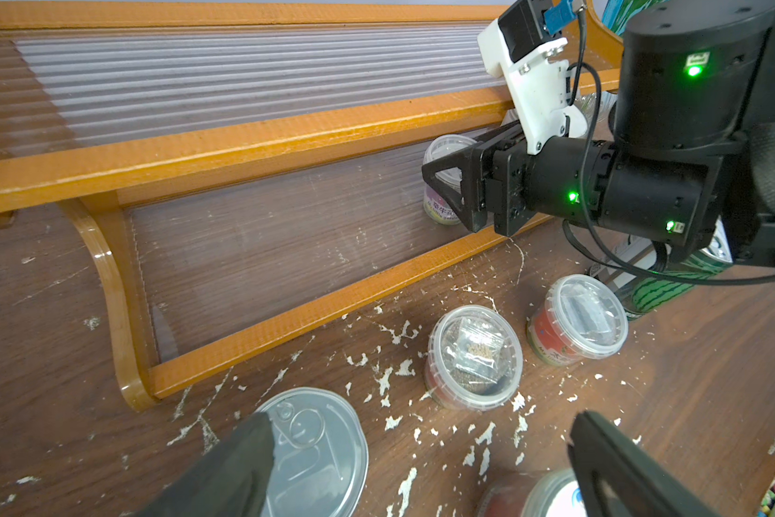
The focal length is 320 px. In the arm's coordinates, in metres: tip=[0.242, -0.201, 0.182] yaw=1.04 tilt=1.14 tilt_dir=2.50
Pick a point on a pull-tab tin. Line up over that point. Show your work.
Pull-tab tin: pixel (315, 453)
Where the gripper would land: (366, 475)
Error right in the picture ≈ -0.035 m
Error up in the picture ≈ 0.006 m
Picture right, in the arm's axes = (cos(yaw), sin(yaw)) = (cos(1.04), sin(1.04)) = (0.506, 0.862)
Picture up, in the arm's axes = (-sin(yaw), cos(yaw)) = (-0.862, 0.506)
Move = error right × picture right + error up × picture up = -0.035 × (0.506, 0.862) + 0.006 × (-0.862, 0.506) = (-0.023, -0.027) m
New position = tip + move = (0.242, -0.201) + (-0.023, -0.027) = (0.219, -0.228) m
Length of the move = √((-0.023)² + (-0.027)²) = 0.035 m
Lined up already (within 0.02 m)? 0.035 ≥ 0.02, so no
